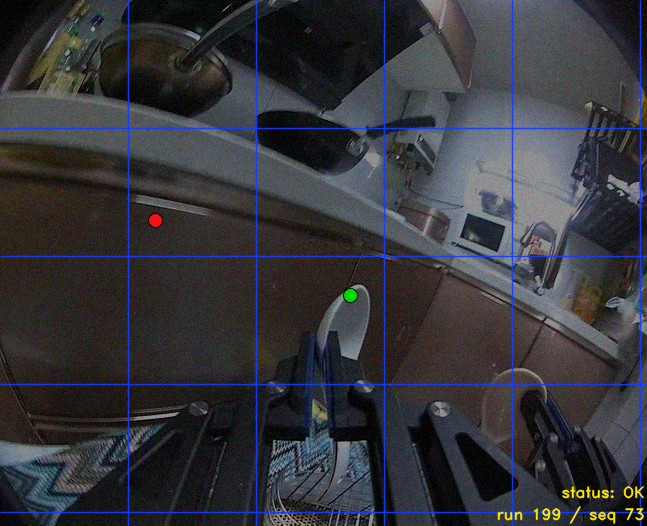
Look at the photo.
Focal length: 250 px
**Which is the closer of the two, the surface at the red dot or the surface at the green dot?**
surface at the green dot

